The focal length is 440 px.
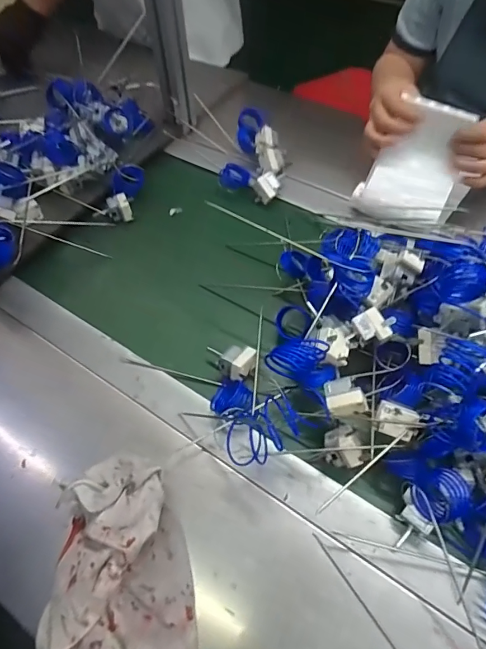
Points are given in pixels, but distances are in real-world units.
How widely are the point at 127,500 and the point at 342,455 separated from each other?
0.704ft

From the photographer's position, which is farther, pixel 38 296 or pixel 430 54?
pixel 430 54

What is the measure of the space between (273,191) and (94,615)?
0.573 metres

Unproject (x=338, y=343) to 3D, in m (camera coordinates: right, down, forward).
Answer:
(0.099, 0.020, 0.457)

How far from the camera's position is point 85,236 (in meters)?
0.673

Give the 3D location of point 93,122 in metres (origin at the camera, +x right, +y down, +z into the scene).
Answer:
(-0.242, -0.326, 0.706)

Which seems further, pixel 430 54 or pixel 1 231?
pixel 430 54

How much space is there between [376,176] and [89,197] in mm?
439

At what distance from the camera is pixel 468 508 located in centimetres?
41.5

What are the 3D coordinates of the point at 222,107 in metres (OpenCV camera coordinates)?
(-0.038, -0.409, 0.828)

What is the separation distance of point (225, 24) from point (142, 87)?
320mm

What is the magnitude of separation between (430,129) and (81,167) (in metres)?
0.514

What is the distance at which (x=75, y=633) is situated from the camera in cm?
37.5

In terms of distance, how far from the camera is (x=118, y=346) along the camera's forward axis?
0.550 metres

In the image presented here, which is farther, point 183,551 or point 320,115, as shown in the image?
point 320,115

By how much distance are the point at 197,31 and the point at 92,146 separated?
43.0 cm

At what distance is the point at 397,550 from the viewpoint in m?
0.417

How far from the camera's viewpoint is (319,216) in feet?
2.206

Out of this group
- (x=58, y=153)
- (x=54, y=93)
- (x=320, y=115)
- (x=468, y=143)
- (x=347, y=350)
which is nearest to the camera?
(x=347, y=350)

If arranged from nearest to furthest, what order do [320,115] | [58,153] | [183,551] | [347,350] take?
[183,551] → [347,350] → [58,153] → [320,115]

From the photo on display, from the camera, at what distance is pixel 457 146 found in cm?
58.2

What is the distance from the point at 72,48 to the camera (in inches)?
39.80

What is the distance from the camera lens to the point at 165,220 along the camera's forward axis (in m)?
0.692
